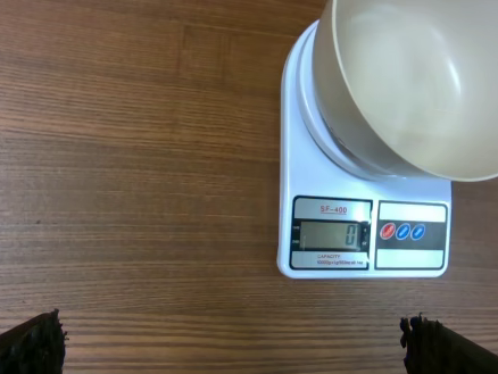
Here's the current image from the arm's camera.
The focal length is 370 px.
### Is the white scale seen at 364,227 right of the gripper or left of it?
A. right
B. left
A.

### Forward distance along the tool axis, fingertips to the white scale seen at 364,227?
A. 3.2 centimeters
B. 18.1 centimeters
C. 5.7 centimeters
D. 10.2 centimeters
B.

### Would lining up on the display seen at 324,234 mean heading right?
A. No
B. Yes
B.

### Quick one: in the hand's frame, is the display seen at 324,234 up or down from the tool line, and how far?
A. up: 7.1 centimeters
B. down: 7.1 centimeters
B.

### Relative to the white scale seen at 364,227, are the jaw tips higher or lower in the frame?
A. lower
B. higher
A.

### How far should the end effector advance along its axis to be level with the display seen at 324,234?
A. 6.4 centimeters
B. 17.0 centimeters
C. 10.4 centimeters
B.

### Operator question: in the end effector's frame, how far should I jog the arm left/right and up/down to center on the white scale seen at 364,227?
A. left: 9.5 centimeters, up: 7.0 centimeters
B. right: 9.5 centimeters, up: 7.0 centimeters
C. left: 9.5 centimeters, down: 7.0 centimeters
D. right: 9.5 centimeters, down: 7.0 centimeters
D.

